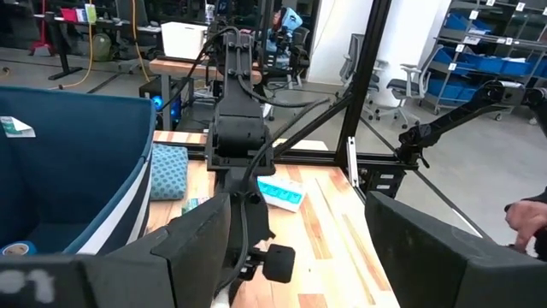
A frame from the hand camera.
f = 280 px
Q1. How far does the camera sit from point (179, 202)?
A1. Roughly 0.64 m.

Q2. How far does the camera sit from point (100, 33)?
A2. Roughly 4.08 m.

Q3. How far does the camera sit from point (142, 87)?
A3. Roughly 2.52 m.

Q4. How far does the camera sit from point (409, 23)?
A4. Roughly 4.25 m.

